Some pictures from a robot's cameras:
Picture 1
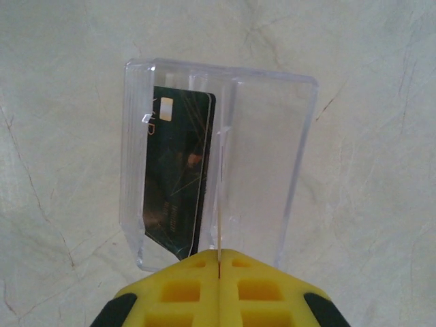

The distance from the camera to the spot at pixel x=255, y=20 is 15 centimeters.
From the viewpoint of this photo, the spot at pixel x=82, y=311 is 19 centimeters away.
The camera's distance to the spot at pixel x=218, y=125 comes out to 17 centimeters.
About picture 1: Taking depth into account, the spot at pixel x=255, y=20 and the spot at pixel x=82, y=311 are 23 centimeters apart.
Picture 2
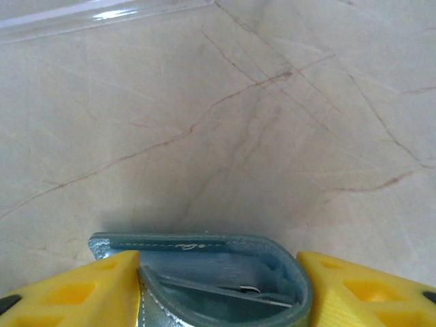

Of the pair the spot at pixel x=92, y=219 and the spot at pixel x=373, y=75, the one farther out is the spot at pixel x=92, y=219.
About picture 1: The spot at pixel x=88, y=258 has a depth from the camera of 18 centimeters.
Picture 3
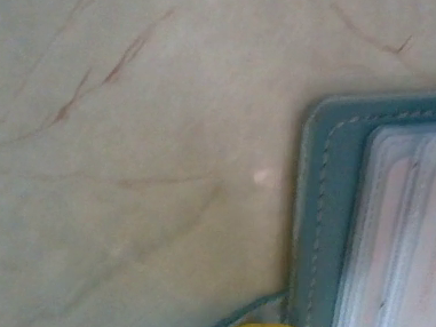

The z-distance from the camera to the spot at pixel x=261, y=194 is 8 centimeters.
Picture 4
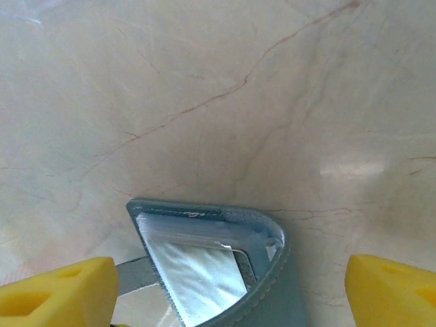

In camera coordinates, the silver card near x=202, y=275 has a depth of 14 centimeters.
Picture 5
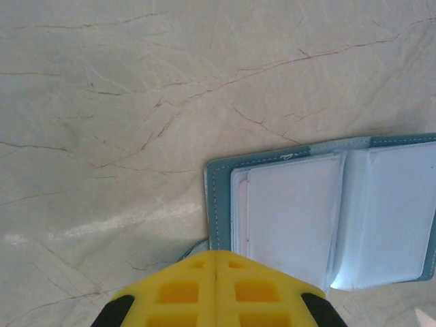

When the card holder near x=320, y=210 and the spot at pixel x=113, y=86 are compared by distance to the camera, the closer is the spot at pixel x=113, y=86.
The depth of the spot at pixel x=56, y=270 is 11 centimeters.
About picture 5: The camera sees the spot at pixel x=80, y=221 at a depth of 11 centimeters.
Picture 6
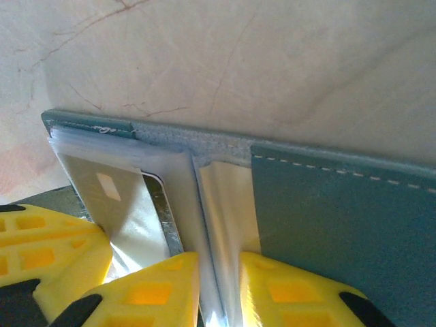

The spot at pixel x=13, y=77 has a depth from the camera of 12 centimeters.
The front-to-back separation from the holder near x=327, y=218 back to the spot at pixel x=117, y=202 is 3 centimeters.
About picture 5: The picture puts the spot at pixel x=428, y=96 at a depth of 17 centimeters.
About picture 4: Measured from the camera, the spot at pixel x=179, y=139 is 12 centimeters away.
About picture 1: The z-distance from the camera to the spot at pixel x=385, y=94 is 18 centimeters.
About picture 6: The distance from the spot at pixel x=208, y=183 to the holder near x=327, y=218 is 3 centimeters.
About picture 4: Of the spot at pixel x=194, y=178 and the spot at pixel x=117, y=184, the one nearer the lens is the spot at pixel x=194, y=178.
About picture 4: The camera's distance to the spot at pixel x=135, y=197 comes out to 16 centimeters.
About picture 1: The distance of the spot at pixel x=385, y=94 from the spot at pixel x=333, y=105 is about 4 centimeters.
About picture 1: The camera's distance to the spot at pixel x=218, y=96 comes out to 16 centimeters.
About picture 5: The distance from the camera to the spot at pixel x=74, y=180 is 10 centimeters.
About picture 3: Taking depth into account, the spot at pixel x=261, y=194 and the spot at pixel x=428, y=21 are 4 centimeters apart.
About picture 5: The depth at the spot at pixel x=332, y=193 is 15 centimeters.
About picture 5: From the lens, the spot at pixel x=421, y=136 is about 15 centimeters away.
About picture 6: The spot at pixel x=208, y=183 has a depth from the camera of 8 centimeters.
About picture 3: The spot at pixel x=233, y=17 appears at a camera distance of 7 centimeters.
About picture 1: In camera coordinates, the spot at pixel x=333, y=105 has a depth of 17 centimeters.
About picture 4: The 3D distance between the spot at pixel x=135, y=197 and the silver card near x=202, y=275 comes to 5 centimeters.
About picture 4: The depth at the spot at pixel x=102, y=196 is 17 centimeters.
